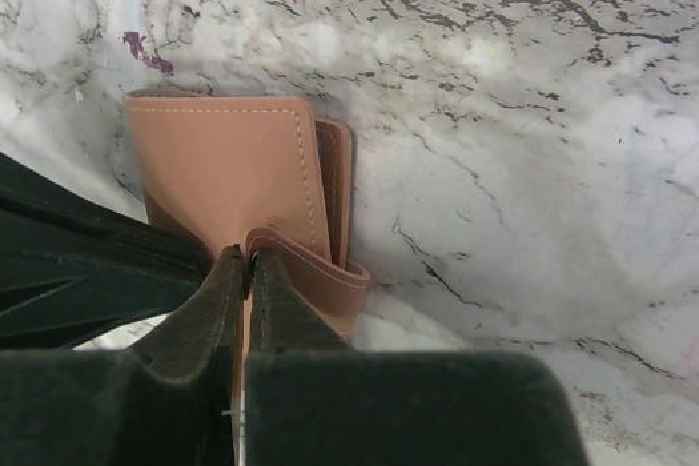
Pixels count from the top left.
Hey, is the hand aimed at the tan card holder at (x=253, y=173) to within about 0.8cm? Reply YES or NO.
NO

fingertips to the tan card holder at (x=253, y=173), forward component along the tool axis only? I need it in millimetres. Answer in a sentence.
Along the tool axis, the tan card holder at (x=253, y=173) sits beyond the tool tip by 15mm.

